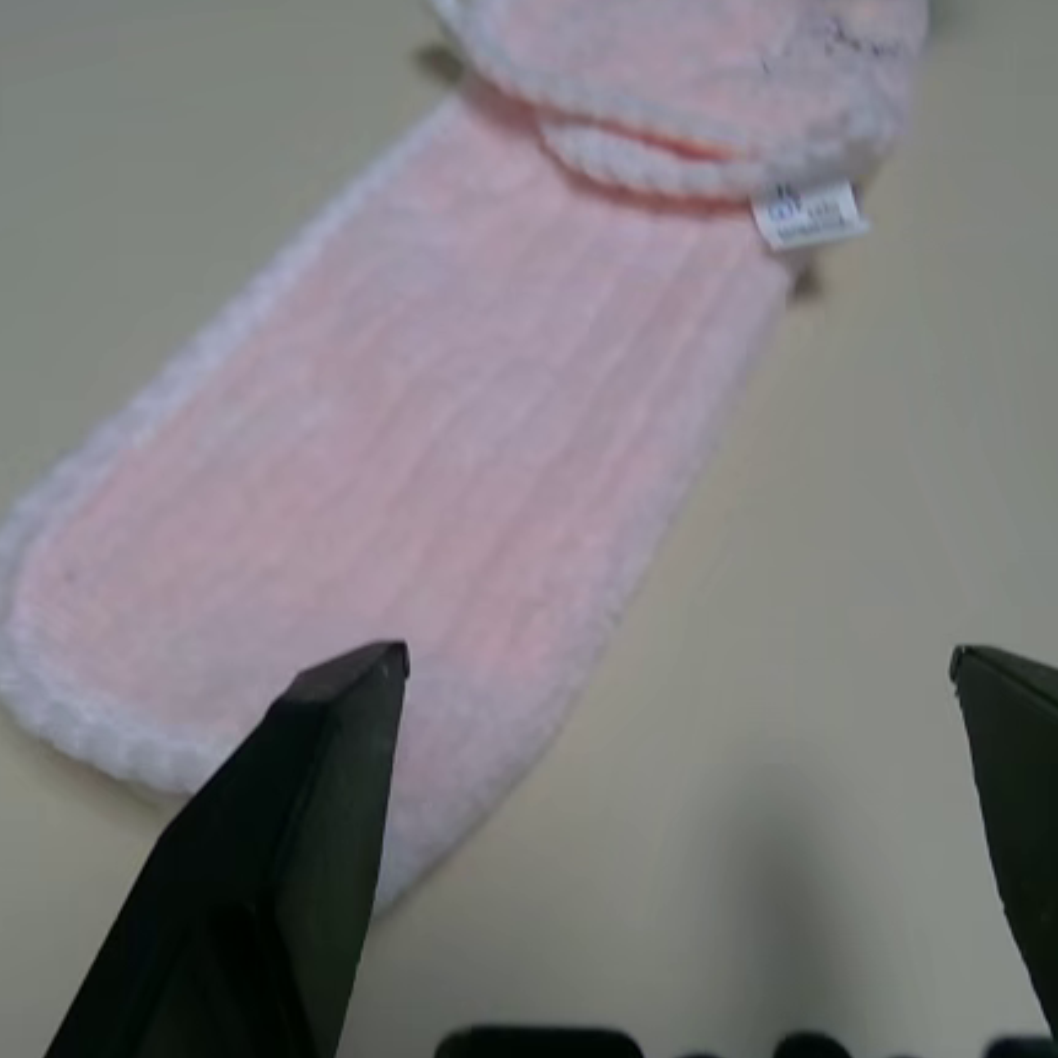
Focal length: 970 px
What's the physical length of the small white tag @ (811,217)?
2.9 centimetres
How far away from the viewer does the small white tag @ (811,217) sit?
25.6 centimetres
